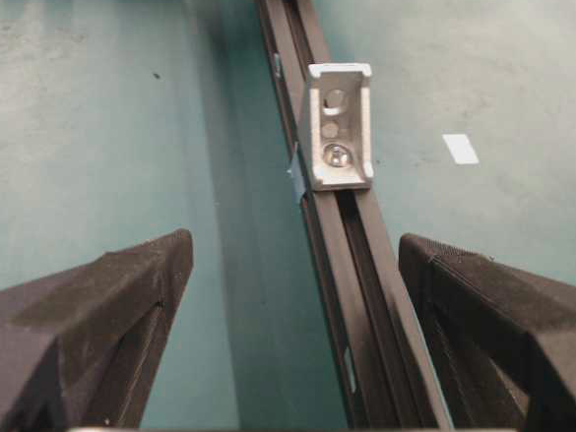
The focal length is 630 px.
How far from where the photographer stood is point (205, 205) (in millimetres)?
233

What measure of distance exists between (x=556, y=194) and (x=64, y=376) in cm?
22.2

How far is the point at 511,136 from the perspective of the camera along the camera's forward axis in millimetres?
278

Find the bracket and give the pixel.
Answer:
[340, 126]

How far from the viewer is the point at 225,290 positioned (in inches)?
8.24

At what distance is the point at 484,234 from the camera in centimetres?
23.8

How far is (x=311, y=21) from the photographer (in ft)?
0.84

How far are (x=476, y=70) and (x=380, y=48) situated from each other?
4.8 cm

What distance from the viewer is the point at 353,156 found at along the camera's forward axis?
19.8cm

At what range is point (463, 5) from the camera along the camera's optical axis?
1.138ft

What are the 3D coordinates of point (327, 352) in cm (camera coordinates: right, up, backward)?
(1.2, -4.3, -19.8)

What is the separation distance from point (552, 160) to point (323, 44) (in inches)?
4.39

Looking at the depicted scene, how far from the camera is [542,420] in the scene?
0.09m

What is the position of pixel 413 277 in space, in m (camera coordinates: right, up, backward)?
(0.031, -0.015, -0.156)

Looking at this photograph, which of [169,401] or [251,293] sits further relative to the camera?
[251,293]

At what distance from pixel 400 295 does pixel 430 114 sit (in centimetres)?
13.5

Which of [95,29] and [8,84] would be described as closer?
[8,84]

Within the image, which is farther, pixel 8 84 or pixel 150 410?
pixel 8 84
